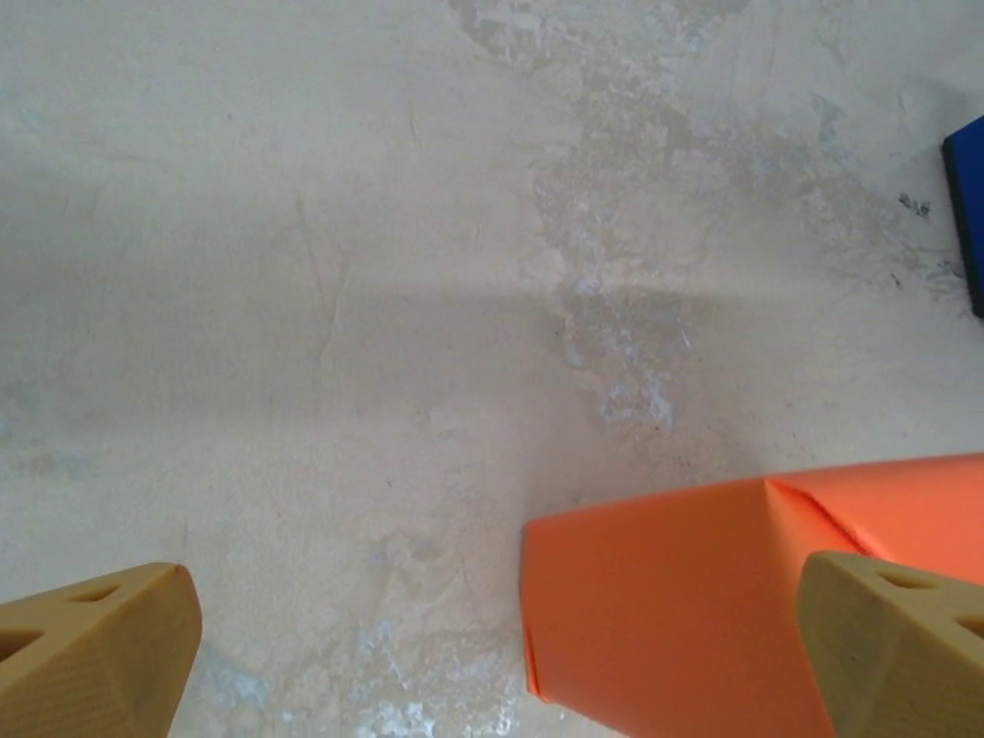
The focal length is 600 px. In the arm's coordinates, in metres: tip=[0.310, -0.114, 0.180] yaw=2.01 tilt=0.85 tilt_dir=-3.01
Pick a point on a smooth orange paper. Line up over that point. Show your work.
Smooth orange paper: pixel (661, 614)
Where the gripper would land: (356, 581)
Offset right in the image ≈ 0.073 m
Offset up in the image ≈ -0.008 m
Image right, in the arm's axes = (cos(yaw), sin(yaw)) = (cos(2.01), sin(2.01)) = (-0.425, 0.905)
Image up, in the arm's axes = (-sin(yaw), cos(yaw)) = (-0.905, -0.425)
Move = offset right × image right + offset up × image up = 0.073 × (-0.425, 0.905) + (-0.008) × (-0.905, -0.425) = (-0.024, 0.069) m
Target = tip + move = (0.310, -0.114) + (-0.024, 0.069) = (0.286, -0.045) m
Length of the move = √((-0.024)² + 0.069²) = 0.073 m
Lined up to begin with (within 0.02 m)? 0.073 ≥ 0.02, so no
